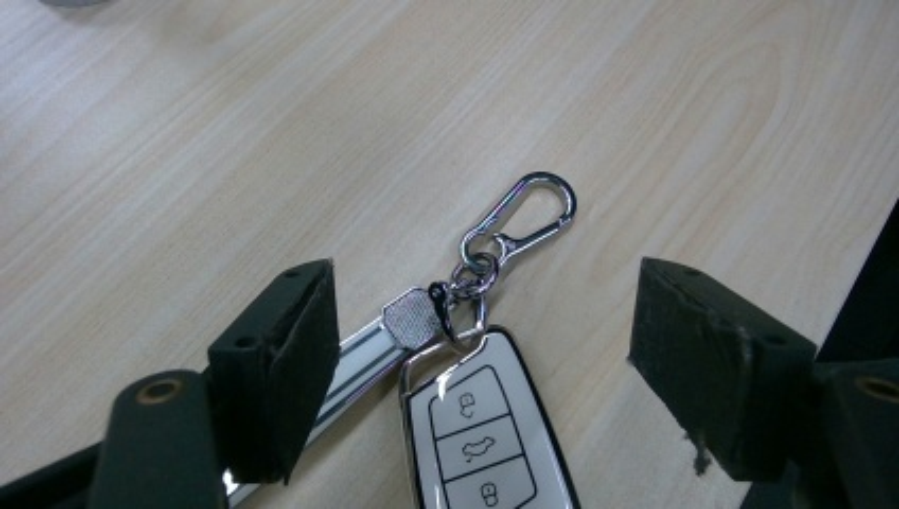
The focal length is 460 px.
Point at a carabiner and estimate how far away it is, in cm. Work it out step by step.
Pixel: (514, 247)
Edge pixels: (496, 203), (535, 242)
Size in the image = √((535 - 496)² + (242 - 203)²) = 55 px
Actual size ≈ 1.8 cm
Depth = focal length × actual size / size in the image = 460 × 1.8 / 55 = 15.1 cm
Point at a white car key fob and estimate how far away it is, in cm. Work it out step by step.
Pixel: (484, 452)
Edge pixels: (409, 458), (544, 413)
Size in the image = √((544 - 409)² + (458 - 413)²) = 142 px
Actual size ≈ 3.7 cm
Depth = focal length × actual size / size in the image = 460 × 3.7 / 142 = 12.0 cm
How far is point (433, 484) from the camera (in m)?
0.116
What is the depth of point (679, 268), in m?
0.090
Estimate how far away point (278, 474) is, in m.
0.071
